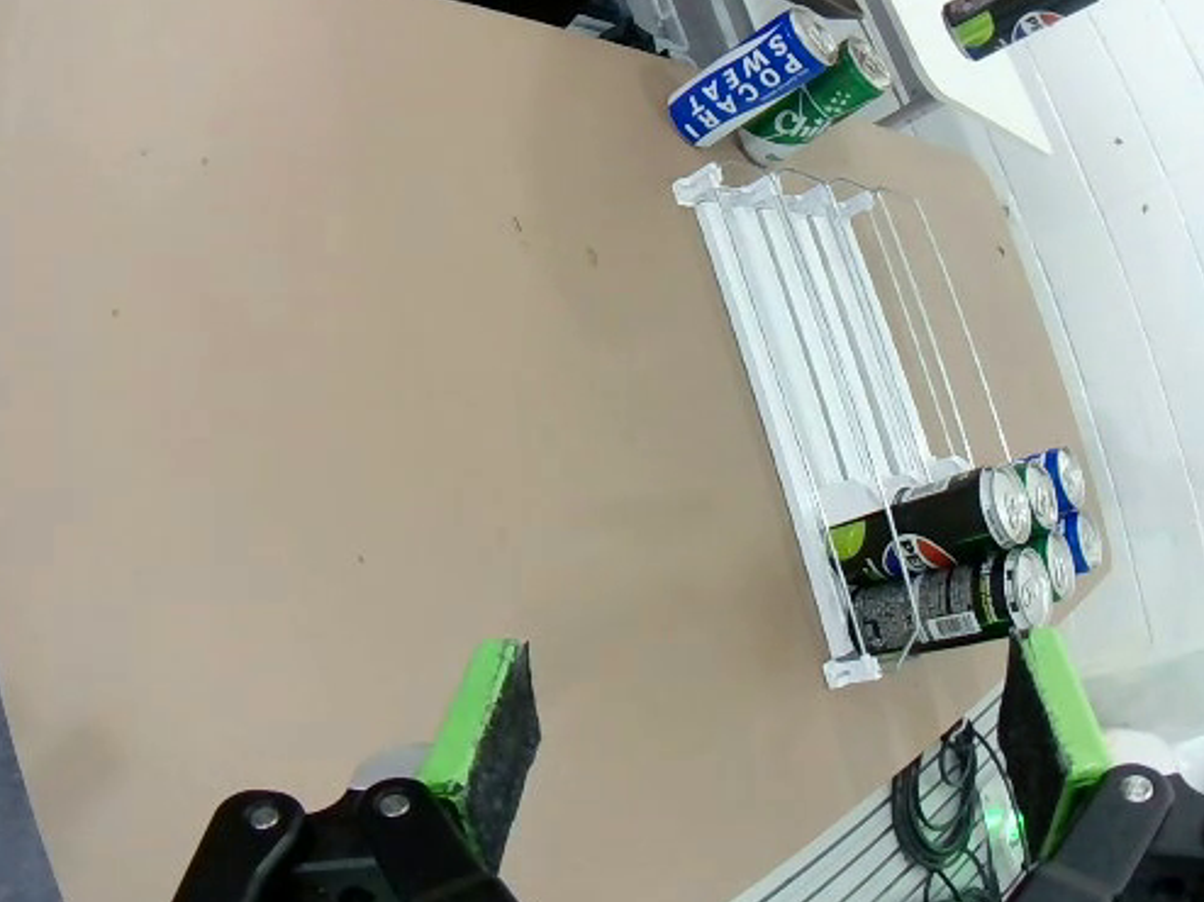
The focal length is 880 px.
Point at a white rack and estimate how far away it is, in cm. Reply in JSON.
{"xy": [815, 262], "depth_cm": 72.5}
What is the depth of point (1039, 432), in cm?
98.4
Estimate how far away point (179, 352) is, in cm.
35.7
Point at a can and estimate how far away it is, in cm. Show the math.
Location: (793, 47)
Edge pixels: (731, 49), (769, 106)
Size in pixels = sqrt((769 - 731)^2 + (106 - 49)^2) = 69 px
Actual size ≈ 5.0 cm
Depth = focal length * actual size / size in pixels = 880 * 5.0 / 69 = 63.8 cm
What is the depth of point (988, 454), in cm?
86.3
